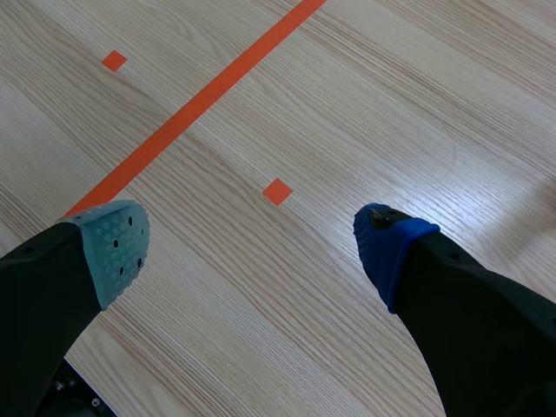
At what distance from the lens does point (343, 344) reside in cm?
26.4

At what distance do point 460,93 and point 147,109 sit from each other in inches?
12.13

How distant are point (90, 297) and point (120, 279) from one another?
1.4 centimetres

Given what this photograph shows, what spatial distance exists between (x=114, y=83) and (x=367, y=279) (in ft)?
0.995

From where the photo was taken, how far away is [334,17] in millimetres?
364

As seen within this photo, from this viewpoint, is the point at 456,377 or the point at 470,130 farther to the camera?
the point at 470,130

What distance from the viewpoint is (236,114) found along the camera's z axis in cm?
32.6

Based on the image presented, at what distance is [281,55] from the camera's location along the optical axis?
34.8cm

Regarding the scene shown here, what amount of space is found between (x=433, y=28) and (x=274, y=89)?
18.9cm

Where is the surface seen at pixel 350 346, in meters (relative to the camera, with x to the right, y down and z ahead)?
(0.052, 0.109, 0.263)

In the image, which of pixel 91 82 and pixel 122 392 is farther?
pixel 91 82

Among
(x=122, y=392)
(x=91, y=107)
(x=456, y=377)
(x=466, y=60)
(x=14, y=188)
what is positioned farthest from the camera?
(x=466, y=60)

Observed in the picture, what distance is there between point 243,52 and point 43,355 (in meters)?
0.331

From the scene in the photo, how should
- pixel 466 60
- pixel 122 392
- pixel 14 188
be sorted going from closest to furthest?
1. pixel 122 392
2. pixel 14 188
3. pixel 466 60

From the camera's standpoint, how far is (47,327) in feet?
0.270

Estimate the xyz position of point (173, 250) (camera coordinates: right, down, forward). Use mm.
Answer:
(-92, 37, 284)

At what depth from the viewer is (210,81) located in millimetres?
336

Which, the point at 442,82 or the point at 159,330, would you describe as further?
the point at 442,82

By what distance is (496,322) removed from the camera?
6.8 cm

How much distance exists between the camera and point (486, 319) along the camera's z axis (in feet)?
0.233

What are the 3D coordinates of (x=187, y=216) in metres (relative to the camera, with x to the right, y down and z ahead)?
(-0.083, 0.009, 0.293)

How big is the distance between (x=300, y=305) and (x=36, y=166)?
0.878 feet

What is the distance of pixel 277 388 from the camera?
0.253 m
